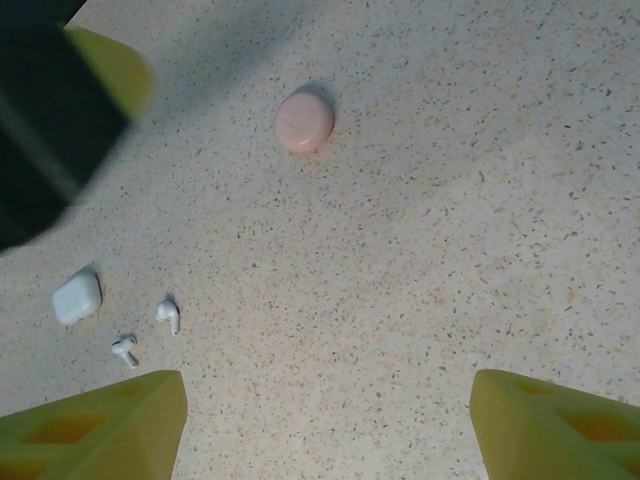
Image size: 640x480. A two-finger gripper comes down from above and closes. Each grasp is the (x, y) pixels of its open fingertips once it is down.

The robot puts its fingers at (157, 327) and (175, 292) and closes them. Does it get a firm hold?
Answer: Yes

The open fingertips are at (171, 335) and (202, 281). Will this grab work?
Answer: No

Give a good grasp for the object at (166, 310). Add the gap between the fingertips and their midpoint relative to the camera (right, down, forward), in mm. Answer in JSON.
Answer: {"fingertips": [[153, 337], [183, 285]], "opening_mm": 62, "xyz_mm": [-144, 64, 368]}

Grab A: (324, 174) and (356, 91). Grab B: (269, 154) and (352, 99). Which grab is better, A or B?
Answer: B

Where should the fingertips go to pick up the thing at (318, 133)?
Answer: [[282, 161], [334, 90]]

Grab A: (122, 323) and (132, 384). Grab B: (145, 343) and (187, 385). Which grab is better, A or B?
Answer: A

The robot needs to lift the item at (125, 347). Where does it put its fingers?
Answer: [[109, 345], [148, 352]]

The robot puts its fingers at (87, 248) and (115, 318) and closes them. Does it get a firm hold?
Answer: No

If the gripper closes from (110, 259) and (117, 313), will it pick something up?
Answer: No

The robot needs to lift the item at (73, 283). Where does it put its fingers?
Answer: [[77, 272], [90, 327]]

